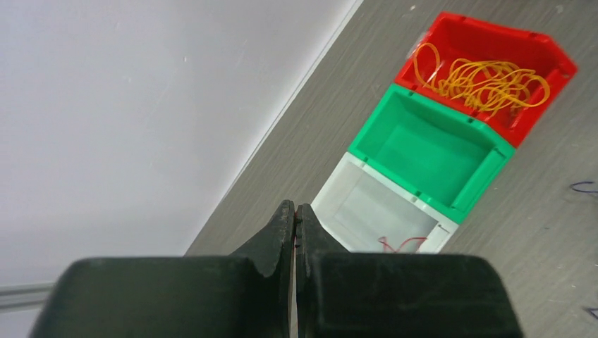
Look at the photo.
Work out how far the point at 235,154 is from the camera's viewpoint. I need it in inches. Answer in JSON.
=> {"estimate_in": 26.0}
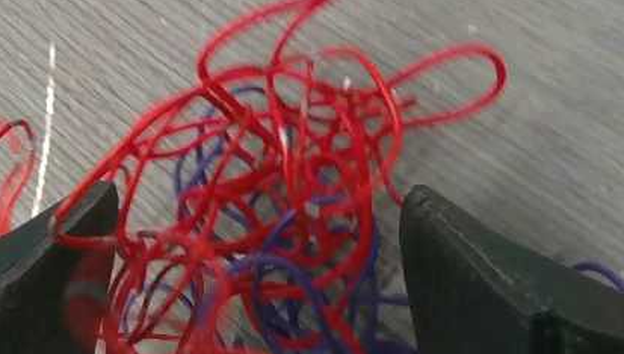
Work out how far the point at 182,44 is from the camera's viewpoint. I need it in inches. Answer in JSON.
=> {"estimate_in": 7.8}
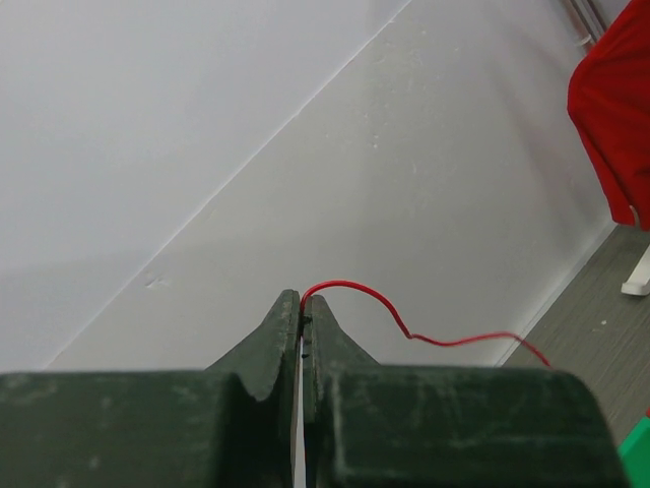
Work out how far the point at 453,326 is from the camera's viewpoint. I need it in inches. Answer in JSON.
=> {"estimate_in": 31.6}
